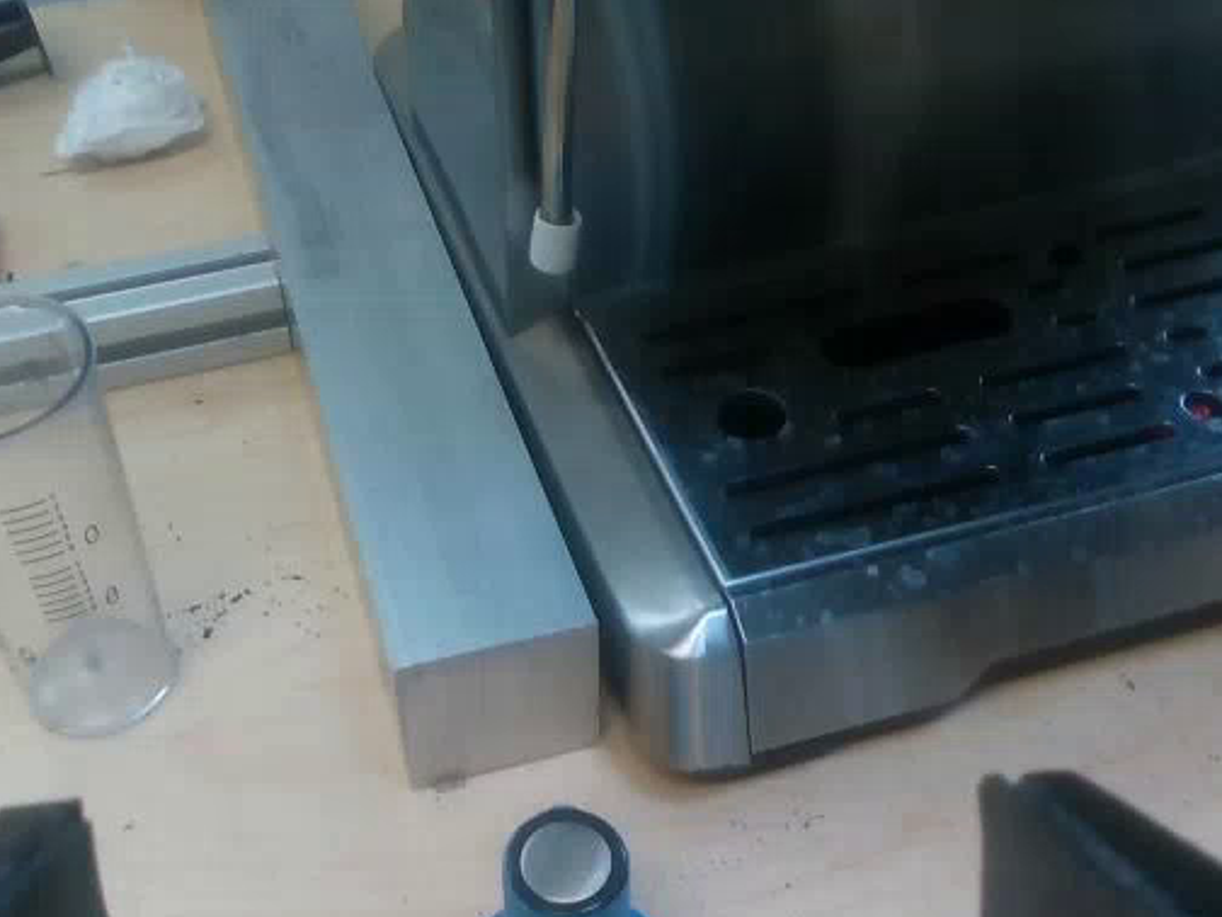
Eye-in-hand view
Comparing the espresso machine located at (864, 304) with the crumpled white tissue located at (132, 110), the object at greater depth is the crumpled white tissue.
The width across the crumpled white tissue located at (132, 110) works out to 53 millimetres.
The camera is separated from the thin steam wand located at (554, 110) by 367 millimetres.
